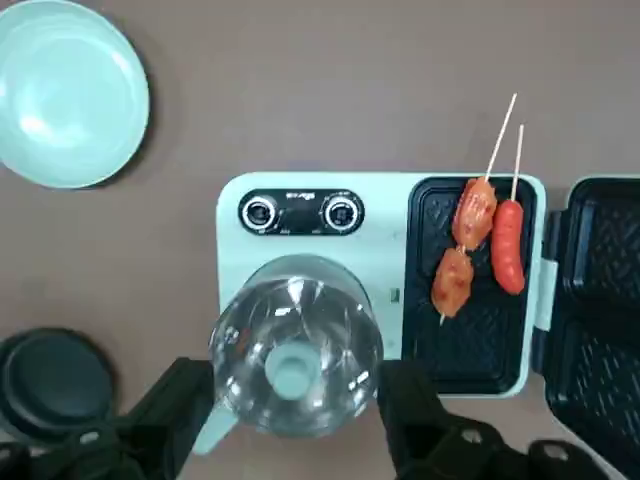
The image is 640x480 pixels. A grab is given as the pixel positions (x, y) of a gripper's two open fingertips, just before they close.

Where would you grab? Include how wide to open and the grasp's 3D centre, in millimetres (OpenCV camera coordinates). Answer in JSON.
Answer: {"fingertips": [[235, 210], [284, 216]], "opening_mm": 51, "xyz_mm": [-67, -32, 409]}

